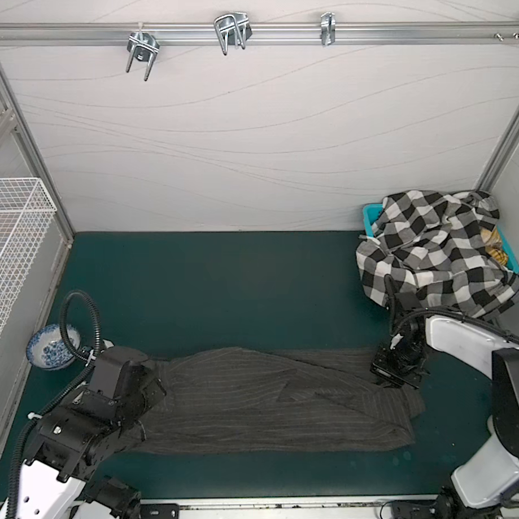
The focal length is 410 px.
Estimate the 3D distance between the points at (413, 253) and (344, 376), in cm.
37.0
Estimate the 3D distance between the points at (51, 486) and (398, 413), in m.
0.69
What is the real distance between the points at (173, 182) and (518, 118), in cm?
87.4
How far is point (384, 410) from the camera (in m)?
0.89
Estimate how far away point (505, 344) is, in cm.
54.1
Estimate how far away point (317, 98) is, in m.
0.95
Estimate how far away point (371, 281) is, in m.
1.04
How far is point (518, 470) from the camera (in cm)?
53.6
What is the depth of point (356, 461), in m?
0.83
